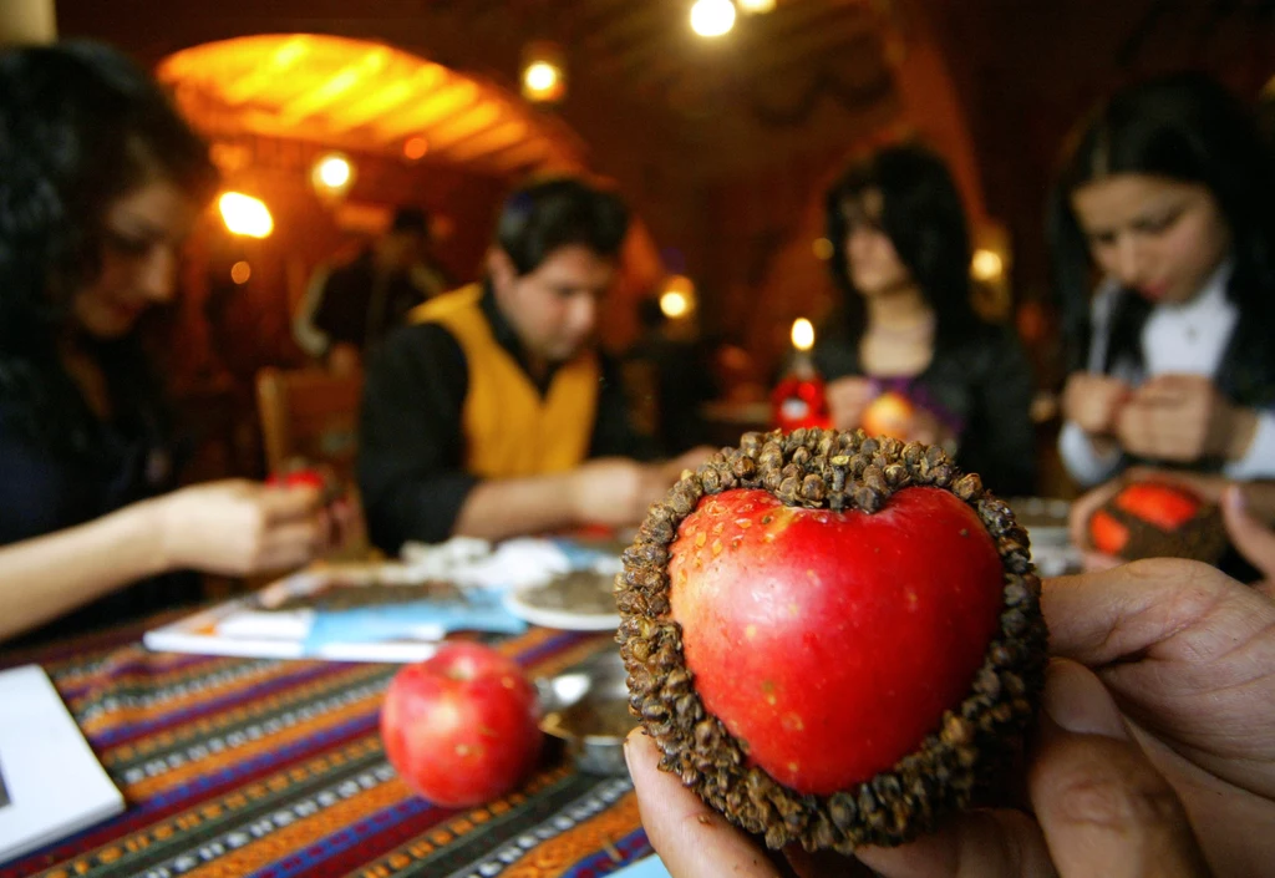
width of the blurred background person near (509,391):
0.460 meters.
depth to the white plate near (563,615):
0.654 meters.
